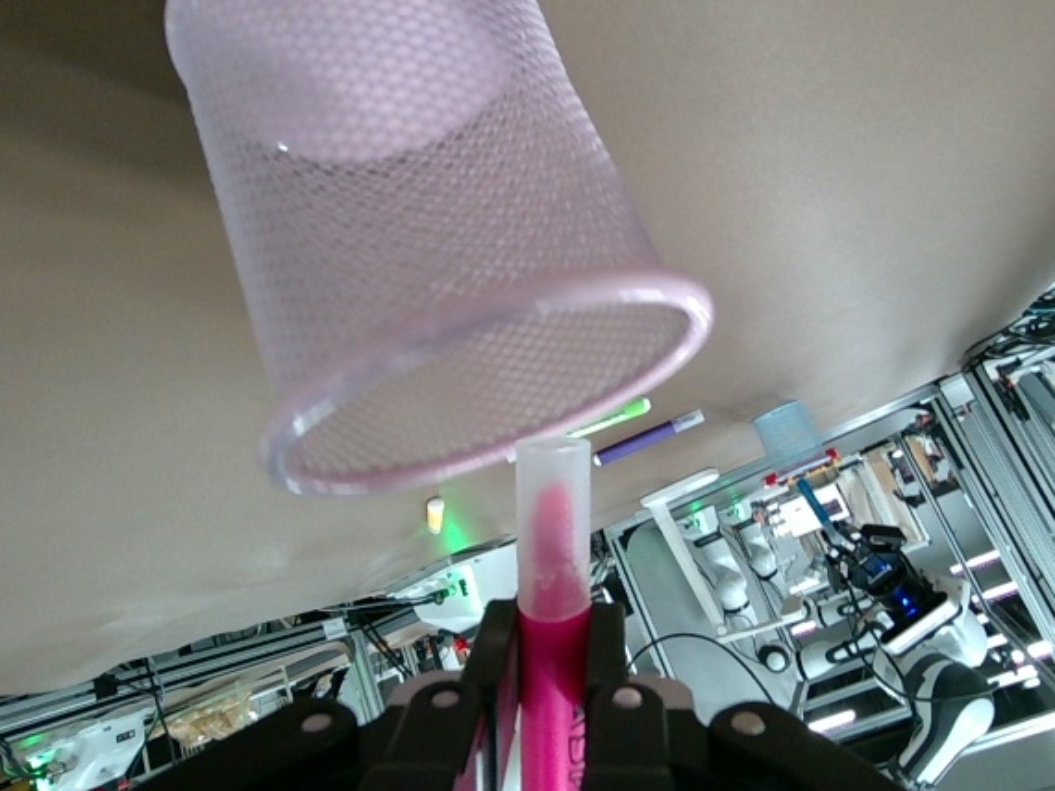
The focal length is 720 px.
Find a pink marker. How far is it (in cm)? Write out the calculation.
Pixel: (552, 464)
Edge pixels: (521, 623), (587, 623)
Span in pixels = 587 - 521 = 66 px
Actual span: about 1.3 cm
Distance from the camera = focal length * actual span / span in pixels = 720 * 1.3 / 66 = 14.2 cm
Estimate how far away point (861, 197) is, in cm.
38.7
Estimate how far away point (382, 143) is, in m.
0.116
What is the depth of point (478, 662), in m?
0.131
